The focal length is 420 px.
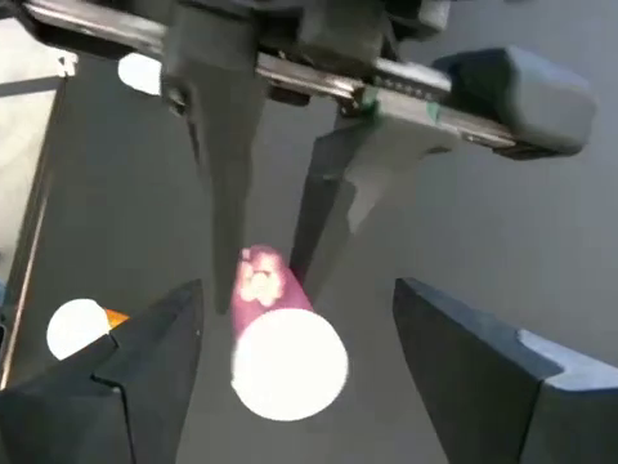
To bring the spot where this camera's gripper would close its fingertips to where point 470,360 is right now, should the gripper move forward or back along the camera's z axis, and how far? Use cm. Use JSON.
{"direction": "back", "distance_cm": 3.3}

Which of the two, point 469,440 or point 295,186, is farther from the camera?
point 295,186

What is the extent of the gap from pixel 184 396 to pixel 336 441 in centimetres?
25.6

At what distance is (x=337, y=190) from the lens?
0.133 meters

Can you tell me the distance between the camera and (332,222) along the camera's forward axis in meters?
0.135

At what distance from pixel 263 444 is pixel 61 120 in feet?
1.319

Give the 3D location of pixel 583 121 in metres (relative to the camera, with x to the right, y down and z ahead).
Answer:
(0.085, -0.034, 0.138)

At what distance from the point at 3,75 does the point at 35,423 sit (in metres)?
2.035

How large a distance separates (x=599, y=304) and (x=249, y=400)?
315mm

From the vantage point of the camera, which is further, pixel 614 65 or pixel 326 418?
pixel 614 65

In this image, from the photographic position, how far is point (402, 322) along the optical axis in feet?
0.339

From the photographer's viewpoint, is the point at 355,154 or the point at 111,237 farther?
the point at 111,237

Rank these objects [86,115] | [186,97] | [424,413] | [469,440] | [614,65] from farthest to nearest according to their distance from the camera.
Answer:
[86,115] > [614,65] > [424,413] > [186,97] > [469,440]

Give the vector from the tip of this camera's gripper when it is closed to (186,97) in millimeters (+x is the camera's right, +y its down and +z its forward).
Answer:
(-34, -55, 2)

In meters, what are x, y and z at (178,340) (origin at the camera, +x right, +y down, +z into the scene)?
(-0.026, 0.021, 0.080)

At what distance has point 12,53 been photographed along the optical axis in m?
1.585

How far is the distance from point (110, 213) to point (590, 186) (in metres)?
0.420

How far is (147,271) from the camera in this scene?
0.371m

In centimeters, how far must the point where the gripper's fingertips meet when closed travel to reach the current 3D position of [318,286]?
3.0

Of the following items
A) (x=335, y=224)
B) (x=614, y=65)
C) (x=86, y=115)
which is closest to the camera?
(x=335, y=224)

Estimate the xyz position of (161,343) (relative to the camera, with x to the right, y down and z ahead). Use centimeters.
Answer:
(-2.6, 1.9, 7.1)

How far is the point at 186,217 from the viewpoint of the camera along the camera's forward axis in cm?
38.4

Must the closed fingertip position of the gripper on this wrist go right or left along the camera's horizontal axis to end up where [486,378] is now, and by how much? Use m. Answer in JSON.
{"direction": "right", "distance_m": 0.029}

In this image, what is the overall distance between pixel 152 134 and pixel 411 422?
354 mm

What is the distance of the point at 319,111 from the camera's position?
402 mm

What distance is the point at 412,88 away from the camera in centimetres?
13.6

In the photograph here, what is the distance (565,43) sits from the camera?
390mm
